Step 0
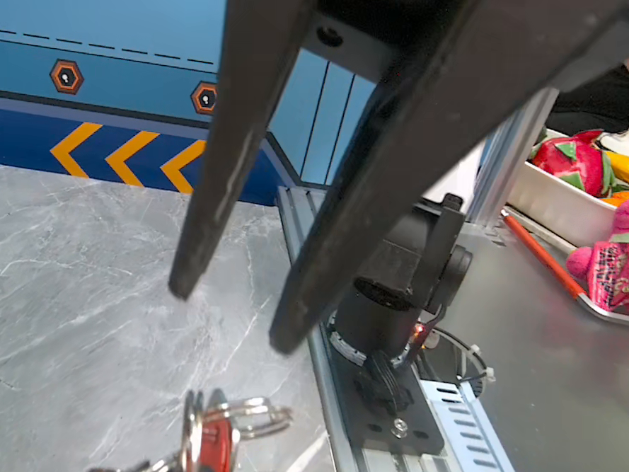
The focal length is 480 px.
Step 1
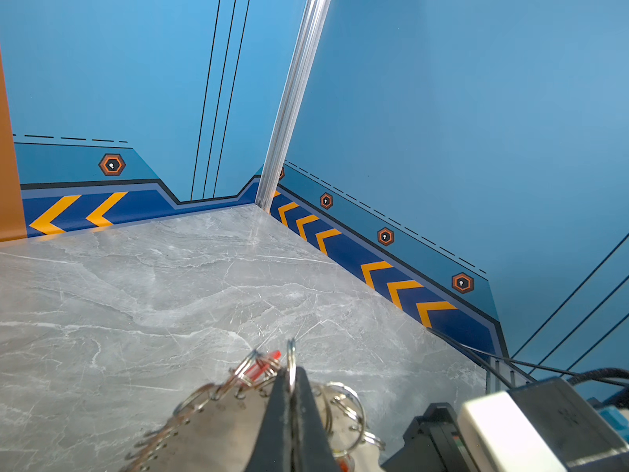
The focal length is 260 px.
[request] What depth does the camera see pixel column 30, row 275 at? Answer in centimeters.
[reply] Roughly 35.5 cm
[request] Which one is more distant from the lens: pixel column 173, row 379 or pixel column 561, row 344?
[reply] Pixel column 561, row 344
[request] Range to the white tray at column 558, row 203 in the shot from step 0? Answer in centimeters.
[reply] Roughly 76.8 cm
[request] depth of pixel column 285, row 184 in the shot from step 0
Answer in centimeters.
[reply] Roughly 71.0 cm
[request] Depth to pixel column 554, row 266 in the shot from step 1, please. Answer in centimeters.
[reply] Roughly 55.6 cm
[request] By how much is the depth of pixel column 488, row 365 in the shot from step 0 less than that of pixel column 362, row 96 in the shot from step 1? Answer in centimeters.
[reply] 18.6 cm
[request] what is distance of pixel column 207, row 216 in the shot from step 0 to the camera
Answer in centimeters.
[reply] Roughly 8.8 cm
